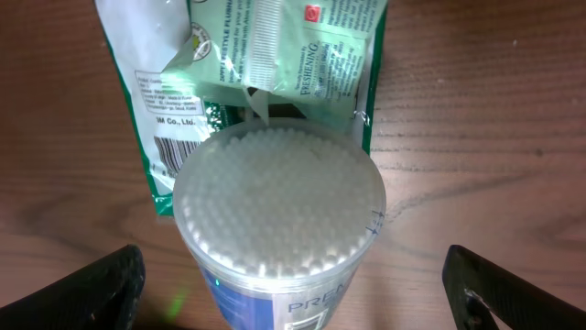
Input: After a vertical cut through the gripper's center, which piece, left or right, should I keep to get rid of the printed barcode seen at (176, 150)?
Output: right
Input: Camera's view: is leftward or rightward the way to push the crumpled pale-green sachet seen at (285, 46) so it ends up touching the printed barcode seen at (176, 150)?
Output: leftward
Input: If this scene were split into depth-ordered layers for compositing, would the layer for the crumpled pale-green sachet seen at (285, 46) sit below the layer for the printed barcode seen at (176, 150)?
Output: no
